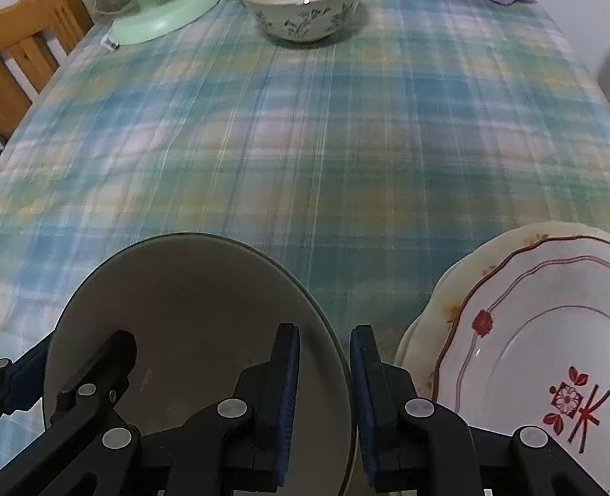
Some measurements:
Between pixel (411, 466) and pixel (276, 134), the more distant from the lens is pixel (276, 134).
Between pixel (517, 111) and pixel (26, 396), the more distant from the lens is pixel (517, 111).
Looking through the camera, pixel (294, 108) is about 30.0 cm away.
